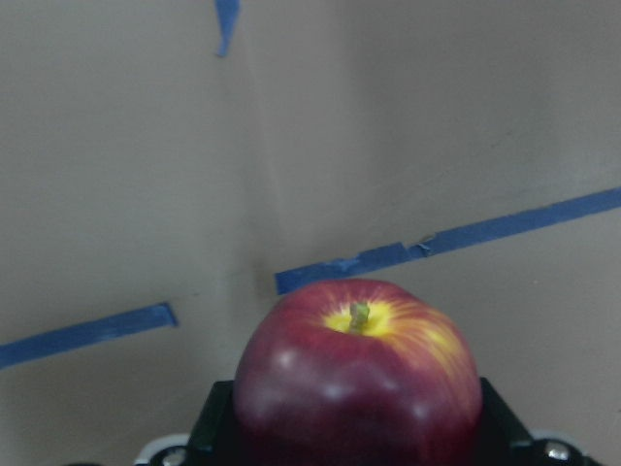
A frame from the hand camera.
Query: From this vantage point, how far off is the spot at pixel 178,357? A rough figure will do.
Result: 0.19 meters, roughly.
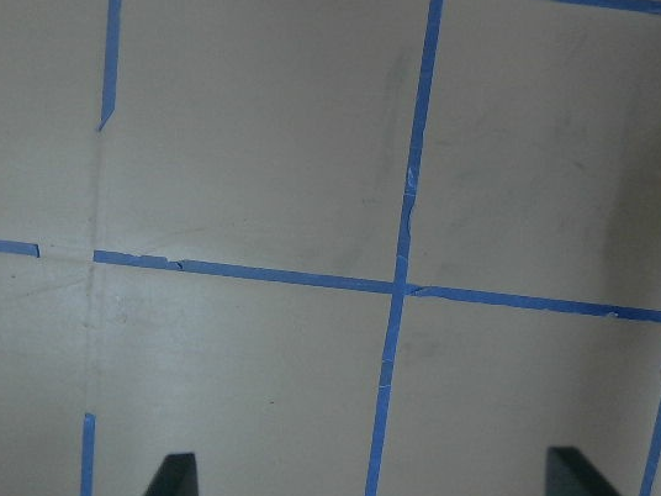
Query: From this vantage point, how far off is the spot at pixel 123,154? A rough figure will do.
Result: 0.45 meters, roughly.
